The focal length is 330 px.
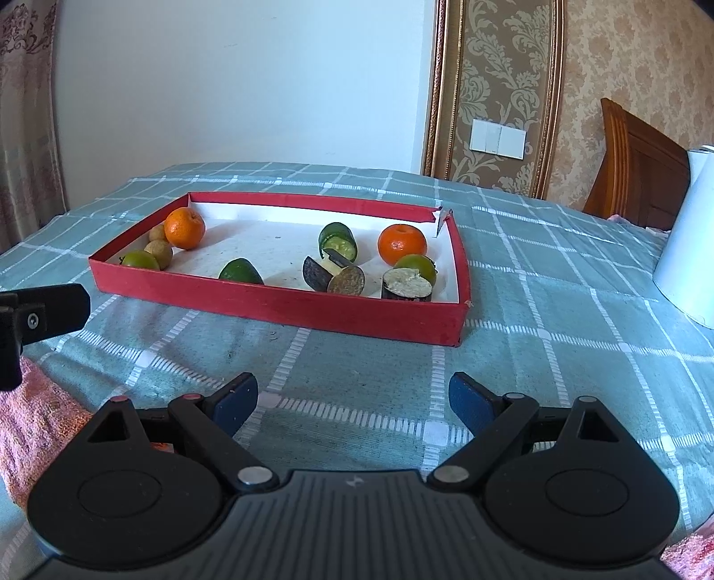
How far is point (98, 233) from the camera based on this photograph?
34.9cm

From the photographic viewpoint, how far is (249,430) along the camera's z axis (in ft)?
0.496

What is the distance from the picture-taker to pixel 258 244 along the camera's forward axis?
12.63 inches

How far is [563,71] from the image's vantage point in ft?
2.178

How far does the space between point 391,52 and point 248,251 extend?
0.768 meters

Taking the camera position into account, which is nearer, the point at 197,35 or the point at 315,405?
the point at 315,405

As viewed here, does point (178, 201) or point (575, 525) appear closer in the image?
point (575, 525)

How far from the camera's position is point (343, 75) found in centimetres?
74.9

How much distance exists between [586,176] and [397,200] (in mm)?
882

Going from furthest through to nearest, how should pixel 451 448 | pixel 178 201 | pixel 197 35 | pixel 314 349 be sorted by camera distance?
1. pixel 197 35
2. pixel 178 201
3. pixel 314 349
4. pixel 451 448

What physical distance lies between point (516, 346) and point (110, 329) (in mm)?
301

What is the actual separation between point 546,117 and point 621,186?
34.4 cm

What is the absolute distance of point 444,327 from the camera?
20.5 cm

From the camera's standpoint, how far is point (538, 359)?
8.13 inches

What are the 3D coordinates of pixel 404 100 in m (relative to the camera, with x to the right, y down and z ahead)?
(0.136, -0.543, 0.797)

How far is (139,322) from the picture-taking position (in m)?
0.212

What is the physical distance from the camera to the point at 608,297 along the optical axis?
0.947ft

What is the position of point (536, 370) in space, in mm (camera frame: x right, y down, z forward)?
(123, 49, 197)

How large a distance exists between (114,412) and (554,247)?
47.1cm

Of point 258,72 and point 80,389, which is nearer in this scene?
point 80,389

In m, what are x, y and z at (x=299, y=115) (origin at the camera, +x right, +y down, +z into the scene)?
(-0.149, -0.494, 0.804)

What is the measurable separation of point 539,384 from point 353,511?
0.607 feet

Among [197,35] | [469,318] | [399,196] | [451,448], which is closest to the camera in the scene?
[451,448]
